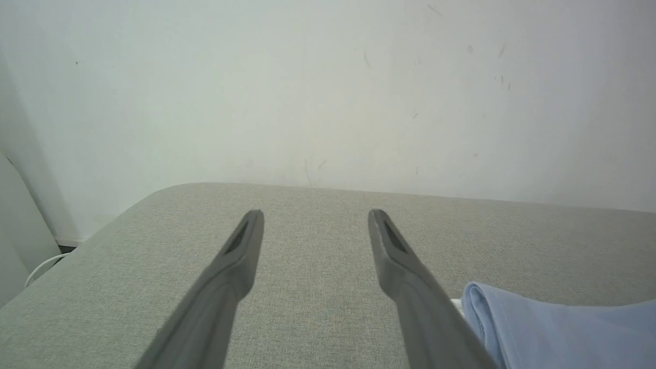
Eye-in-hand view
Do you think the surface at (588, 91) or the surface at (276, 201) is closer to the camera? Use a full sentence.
Weighing the surface at (588, 91) against the surface at (276, 201) for camera distance, the nearer is the surface at (276, 201).
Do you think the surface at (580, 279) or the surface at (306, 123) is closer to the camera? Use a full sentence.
Weighing the surface at (580, 279) against the surface at (306, 123) for camera distance, the nearer is the surface at (580, 279).
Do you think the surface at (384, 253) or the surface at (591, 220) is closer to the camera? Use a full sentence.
Weighing the surface at (384, 253) against the surface at (591, 220) for camera distance, the nearer is the surface at (384, 253).
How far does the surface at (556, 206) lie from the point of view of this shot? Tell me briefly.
The depth of the surface at (556, 206) is 433 mm.
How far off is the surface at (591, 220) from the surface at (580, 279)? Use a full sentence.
The direct distance between the surface at (580, 279) and the surface at (591, 220) works out to 173 mm.
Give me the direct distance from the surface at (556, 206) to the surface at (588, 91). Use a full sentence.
Measured point to point, the surface at (556, 206) and the surface at (588, 91) are 303 mm apart.
